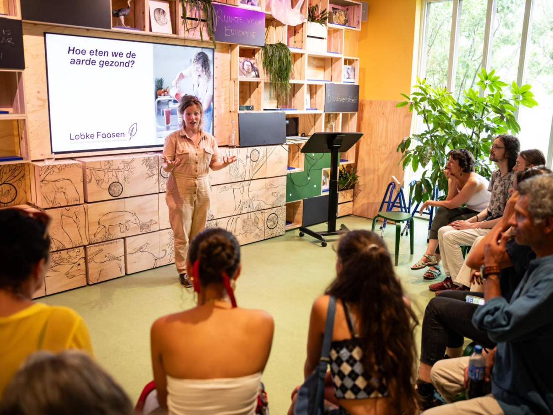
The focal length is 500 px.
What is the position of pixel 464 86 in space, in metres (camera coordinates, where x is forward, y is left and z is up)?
(5.89, -2.22, 1.43)

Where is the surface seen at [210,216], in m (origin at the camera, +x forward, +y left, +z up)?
(4.82, 0.63, -0.08)

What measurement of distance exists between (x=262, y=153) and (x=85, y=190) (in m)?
1.84

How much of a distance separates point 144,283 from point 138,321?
694 mm

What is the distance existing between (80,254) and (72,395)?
3.43 meters

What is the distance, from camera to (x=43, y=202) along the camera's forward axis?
3.79m

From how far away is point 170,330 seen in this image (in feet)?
5.16

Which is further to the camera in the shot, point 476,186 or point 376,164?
point 376,164

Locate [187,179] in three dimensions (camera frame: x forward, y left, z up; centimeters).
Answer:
(408, 72, 22)

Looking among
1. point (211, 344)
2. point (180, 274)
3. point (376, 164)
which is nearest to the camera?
point (211, 344)

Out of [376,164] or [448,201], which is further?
[376,164]

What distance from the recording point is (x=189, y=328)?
1571 millimetres

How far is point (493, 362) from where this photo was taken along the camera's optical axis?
81.4 inches

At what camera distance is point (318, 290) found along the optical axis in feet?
13.5

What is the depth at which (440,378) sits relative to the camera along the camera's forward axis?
2.20 m

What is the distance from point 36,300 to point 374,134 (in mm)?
4338

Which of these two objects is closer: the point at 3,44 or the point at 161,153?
the point at 3,44

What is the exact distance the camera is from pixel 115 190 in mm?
4134

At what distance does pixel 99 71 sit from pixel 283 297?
2352 millimetres

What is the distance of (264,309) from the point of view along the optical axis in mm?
3740

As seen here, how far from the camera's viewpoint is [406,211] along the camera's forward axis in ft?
18.4

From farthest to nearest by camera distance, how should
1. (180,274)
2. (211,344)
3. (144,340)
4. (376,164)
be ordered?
(376,164)
(180,274)
(144,340)
(211,344)

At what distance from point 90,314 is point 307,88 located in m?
3.65
